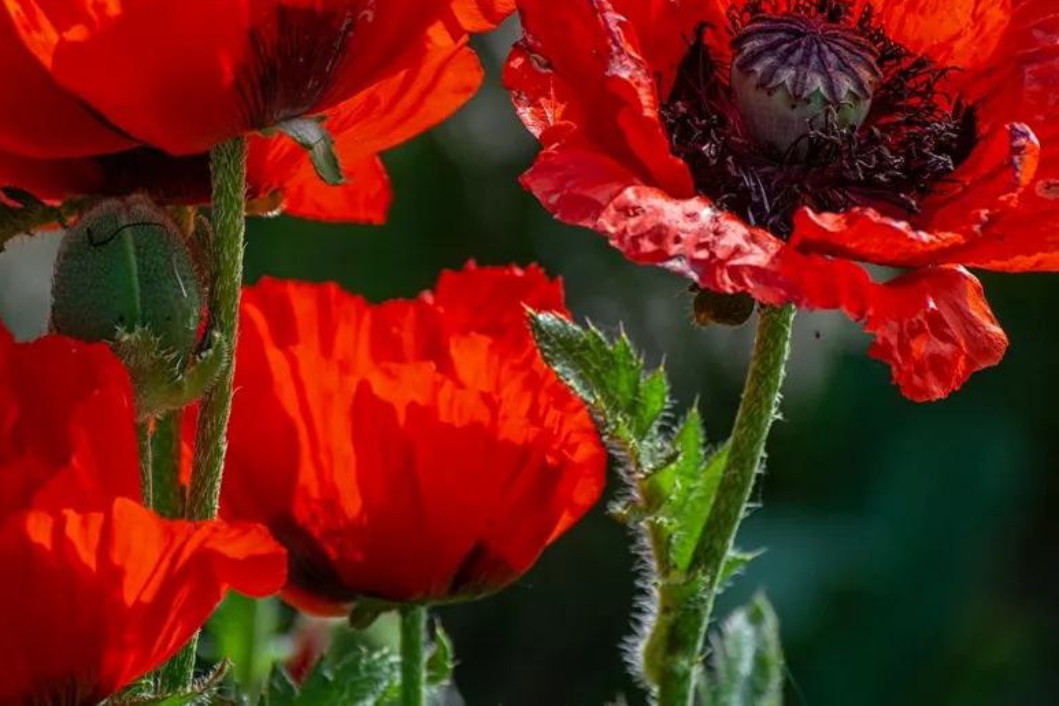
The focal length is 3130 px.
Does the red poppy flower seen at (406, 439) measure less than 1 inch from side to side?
no
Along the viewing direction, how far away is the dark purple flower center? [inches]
20.3 inches
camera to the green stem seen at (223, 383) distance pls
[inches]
18.0 inches
